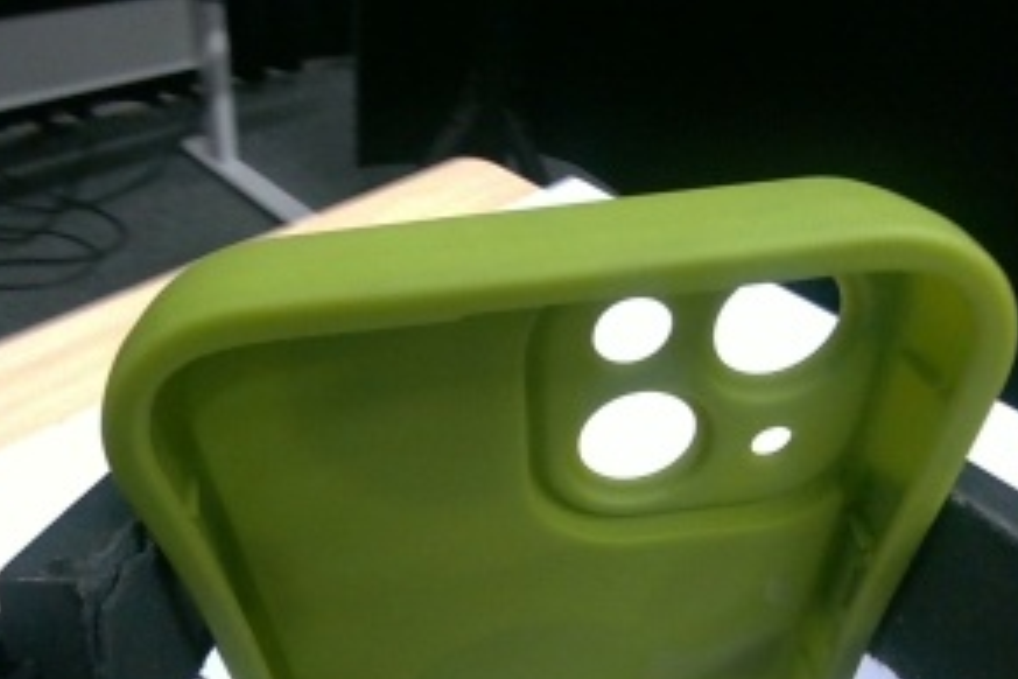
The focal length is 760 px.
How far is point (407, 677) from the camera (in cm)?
9.2
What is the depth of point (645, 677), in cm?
9.4
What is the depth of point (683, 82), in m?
1.197
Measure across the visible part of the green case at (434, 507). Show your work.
Physical size: about 7.5 cm
Edges: (134, 507), (939, 507)
Size in pixels = 939 - 134 = 805 px
